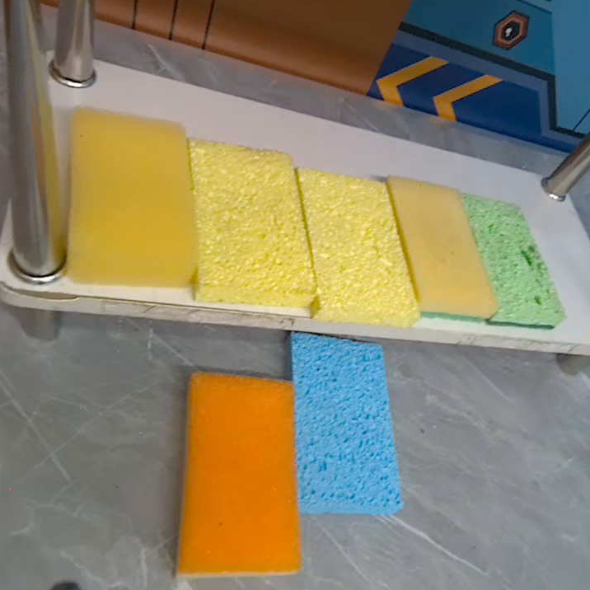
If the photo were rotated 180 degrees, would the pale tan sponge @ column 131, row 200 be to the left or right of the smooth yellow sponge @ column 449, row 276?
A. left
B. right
B
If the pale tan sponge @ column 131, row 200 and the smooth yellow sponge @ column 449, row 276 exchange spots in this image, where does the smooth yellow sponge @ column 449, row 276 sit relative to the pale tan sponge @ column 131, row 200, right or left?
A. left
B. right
A
